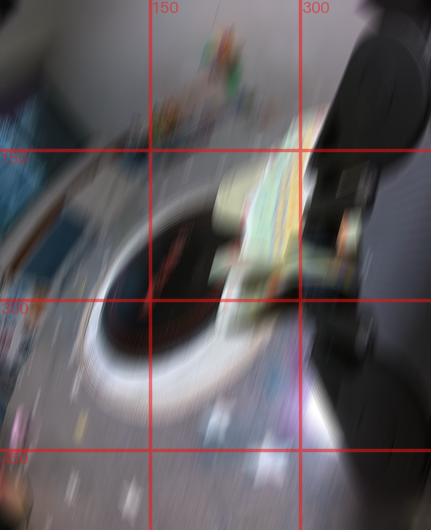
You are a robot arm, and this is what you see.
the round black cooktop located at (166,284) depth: 26.3 centimetres
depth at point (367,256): 5.9 centimetres
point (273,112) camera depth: 50.1 centimetres
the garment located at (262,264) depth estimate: 14.4 centimetres
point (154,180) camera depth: 57.6 centimetres
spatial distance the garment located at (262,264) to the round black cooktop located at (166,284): 15.1 centimetres
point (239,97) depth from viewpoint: 143.7 centimetres
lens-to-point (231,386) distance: 14.4 centimetres
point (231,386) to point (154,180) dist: 55.4 centimetres
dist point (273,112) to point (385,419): 61.0 centimetres
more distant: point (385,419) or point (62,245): Point (62,245)
